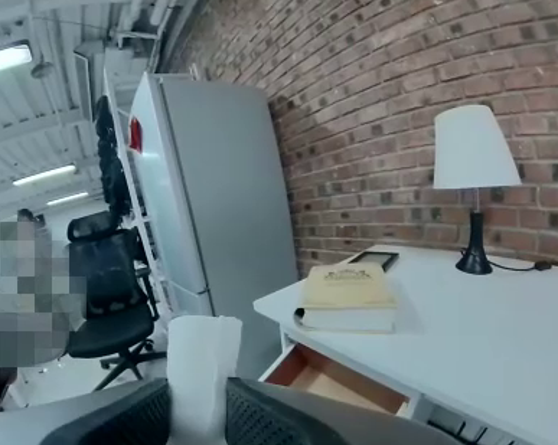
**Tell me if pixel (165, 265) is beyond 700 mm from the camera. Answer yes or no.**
yes

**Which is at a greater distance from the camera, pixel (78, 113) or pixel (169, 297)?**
pixel (78, 113)

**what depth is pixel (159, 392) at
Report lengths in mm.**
69

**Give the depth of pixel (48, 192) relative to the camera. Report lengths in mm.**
2659

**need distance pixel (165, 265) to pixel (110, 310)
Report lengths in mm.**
662

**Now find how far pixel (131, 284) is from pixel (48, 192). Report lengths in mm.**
3658

